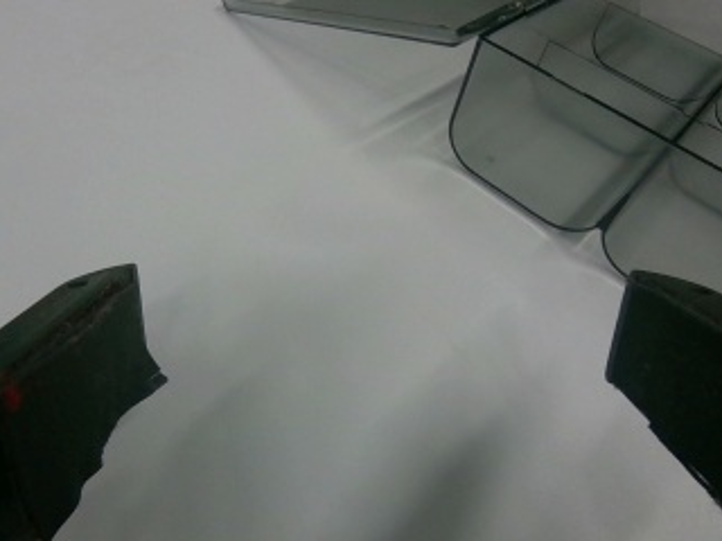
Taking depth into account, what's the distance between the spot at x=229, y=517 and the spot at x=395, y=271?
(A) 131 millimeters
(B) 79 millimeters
B
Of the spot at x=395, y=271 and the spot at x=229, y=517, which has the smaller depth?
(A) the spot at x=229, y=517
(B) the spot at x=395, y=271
A
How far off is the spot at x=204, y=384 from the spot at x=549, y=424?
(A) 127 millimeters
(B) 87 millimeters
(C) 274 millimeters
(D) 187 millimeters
B
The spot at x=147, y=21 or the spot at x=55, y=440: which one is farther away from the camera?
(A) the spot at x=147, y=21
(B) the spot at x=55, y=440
A
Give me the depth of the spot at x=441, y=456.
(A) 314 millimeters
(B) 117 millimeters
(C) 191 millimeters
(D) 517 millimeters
B
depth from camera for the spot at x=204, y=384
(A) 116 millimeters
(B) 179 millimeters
A
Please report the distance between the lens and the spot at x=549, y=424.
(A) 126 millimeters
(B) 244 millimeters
A
